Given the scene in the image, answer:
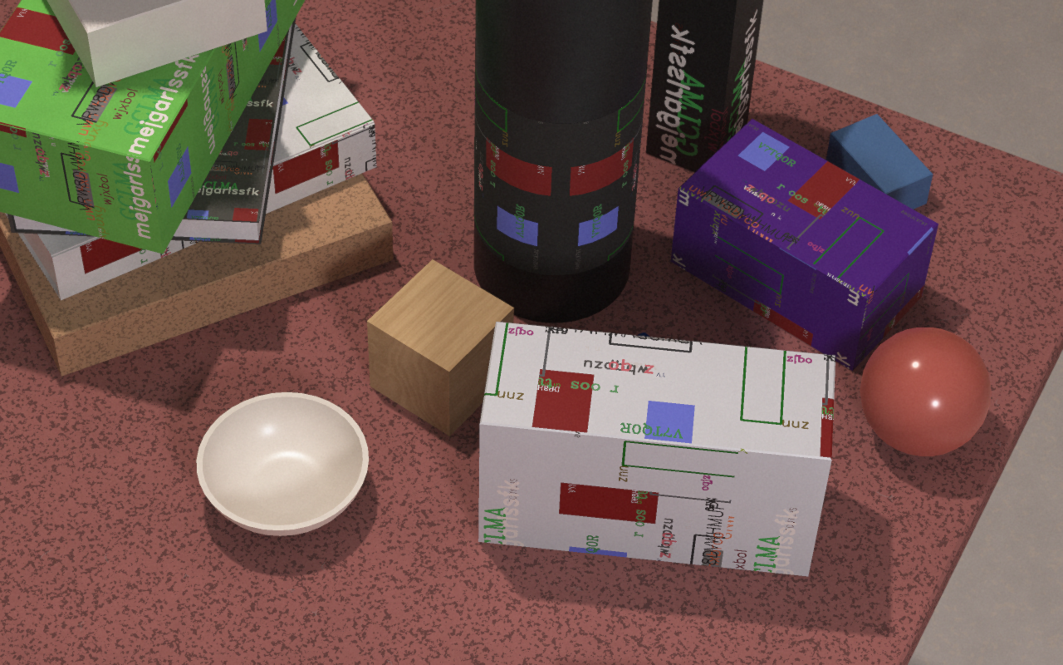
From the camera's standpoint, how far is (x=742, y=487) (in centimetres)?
114.3

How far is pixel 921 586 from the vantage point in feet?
3.915

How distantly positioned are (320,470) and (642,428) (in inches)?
7.53

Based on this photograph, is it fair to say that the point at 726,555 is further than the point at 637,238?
No

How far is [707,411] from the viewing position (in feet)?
3.722

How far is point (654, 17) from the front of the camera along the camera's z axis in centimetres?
255.4

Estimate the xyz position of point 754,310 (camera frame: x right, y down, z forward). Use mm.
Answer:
(123, -12, 1305)

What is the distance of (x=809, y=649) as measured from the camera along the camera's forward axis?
1.168 m

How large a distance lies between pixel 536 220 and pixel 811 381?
0.588ft

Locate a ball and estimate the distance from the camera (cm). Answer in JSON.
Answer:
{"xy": [925, 391], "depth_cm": 119.7}

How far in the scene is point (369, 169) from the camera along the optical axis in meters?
1.323

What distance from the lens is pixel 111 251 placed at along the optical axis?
125.3 cm

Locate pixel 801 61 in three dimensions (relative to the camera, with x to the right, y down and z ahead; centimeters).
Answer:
(28.8, -28.8, 251.6)

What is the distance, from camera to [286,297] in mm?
1305

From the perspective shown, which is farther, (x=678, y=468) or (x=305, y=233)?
(x=305, y=233)

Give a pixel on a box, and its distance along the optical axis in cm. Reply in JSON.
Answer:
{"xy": [654, 448], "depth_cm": 112.7}

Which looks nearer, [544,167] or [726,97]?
[544,167]

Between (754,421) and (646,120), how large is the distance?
1.046ft

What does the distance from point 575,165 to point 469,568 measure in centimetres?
21.1
